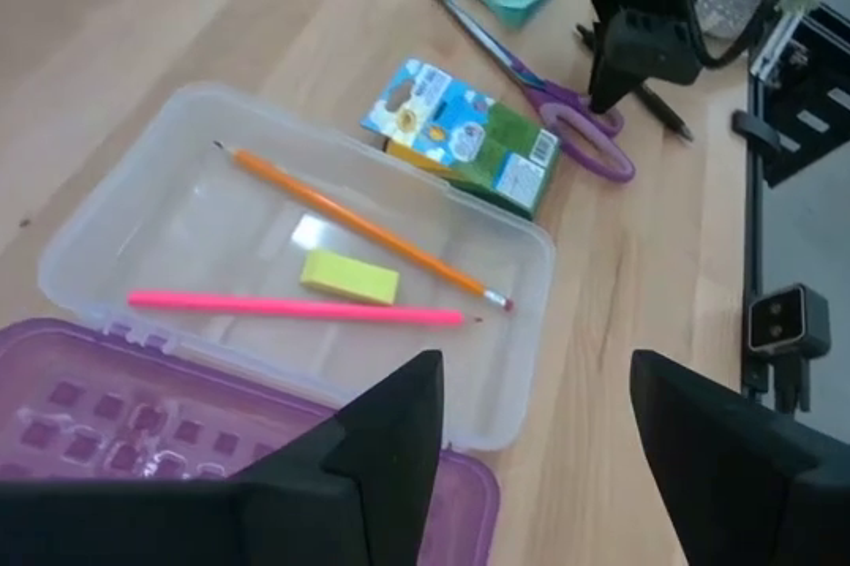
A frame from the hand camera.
Where is the orange pencil at <383, 237> left-right relative to the gripper fingers, and how far? I need it in centimeters.
Answer: left by 7.4
Is the pink pencil at <293, 307> positioned less than 10 cm from the arm's fingertips? Return a boolean.
Answer: false
I want to know how far the orange pencil at <383, 237> is from the camera. I need it in centimeters.
Answer: 29.3
